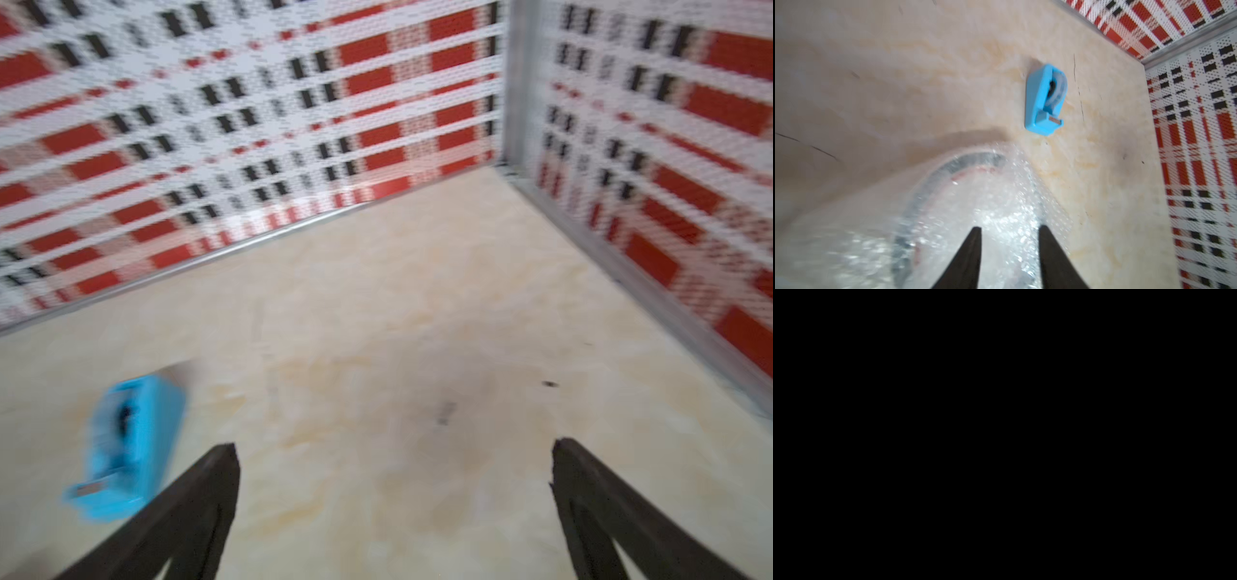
camera range to the spot at (910, 105) - 18.5 centimetres
deeper object, the spot at (936, 44) vs the spot at (890, 250) - The spot at (936, 44)
d(the spot at (890, 250), the spot at (911, 44)) - 21.2 centimetres
the spot at (1041, 242) z distance from camera - 8.2 centimetres
Euclidean the spot at (979, 51)–the spot at (1041, 242) - 24.6 centimetres
